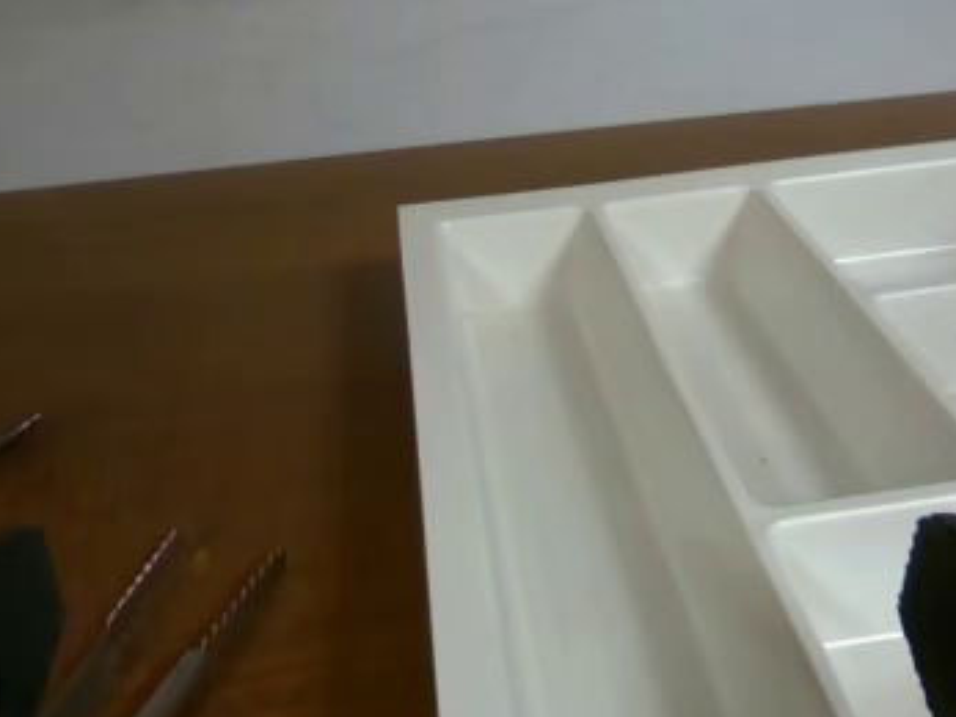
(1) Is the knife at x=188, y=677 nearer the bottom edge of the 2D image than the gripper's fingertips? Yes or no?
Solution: yes
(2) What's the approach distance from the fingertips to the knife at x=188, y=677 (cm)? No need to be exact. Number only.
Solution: 12
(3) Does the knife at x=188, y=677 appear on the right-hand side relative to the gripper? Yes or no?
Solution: no
